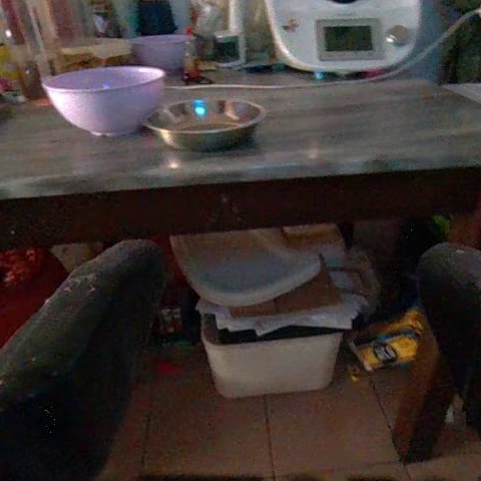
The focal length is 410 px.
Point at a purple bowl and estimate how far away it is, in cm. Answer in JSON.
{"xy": [108, 100], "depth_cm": 44.5}
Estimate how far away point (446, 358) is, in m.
0.088
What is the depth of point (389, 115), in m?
0.535
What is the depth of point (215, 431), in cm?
93.7
